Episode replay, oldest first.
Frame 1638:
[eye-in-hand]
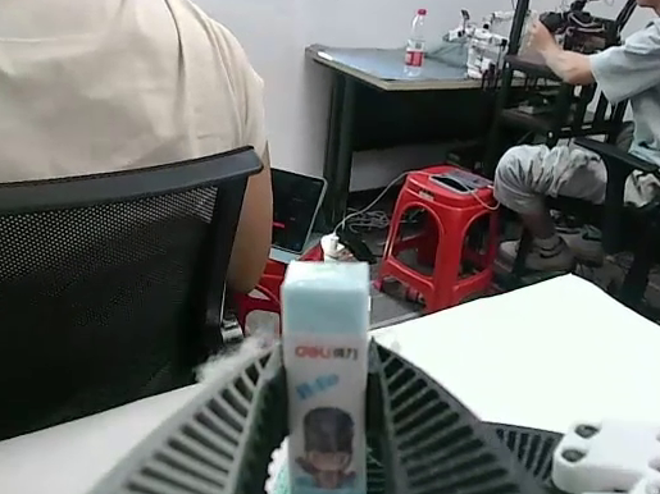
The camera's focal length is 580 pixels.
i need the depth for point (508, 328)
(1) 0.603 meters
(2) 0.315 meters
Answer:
(1)
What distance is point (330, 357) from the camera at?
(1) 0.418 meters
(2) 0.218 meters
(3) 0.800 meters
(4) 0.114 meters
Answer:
(4)
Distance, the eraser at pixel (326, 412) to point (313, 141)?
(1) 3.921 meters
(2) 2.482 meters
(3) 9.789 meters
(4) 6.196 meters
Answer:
(2)
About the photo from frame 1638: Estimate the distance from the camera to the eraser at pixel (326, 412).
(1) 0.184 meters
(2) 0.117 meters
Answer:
(2)
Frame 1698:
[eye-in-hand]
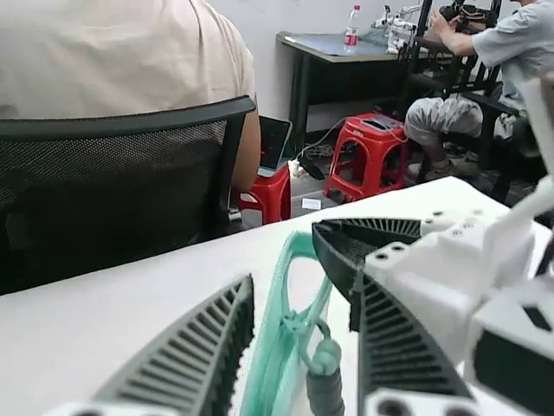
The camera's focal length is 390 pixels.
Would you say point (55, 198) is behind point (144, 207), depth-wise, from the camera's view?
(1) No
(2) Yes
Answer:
(1)
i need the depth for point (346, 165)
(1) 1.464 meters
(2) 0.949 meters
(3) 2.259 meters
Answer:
(3)
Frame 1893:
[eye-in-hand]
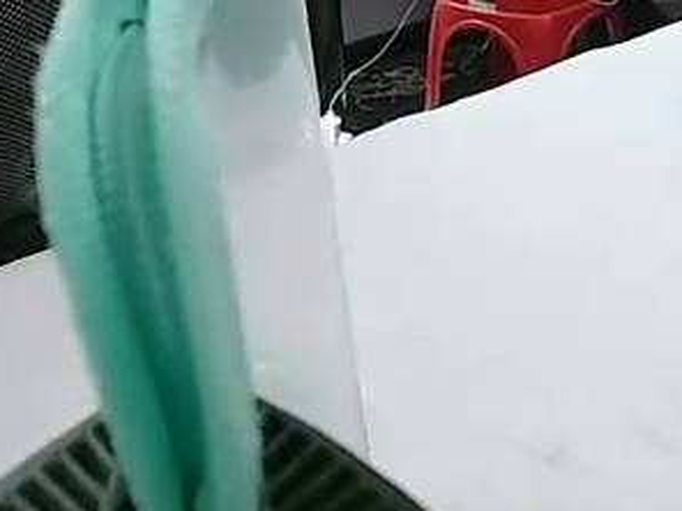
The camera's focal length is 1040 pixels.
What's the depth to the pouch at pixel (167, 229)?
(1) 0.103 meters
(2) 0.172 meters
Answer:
(1)
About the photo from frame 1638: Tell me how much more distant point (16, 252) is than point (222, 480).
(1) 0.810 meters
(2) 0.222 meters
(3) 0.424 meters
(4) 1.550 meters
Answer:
(3)
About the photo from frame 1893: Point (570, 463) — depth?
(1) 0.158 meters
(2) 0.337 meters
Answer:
(2)
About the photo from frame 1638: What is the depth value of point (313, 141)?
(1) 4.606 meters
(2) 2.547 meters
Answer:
(2)
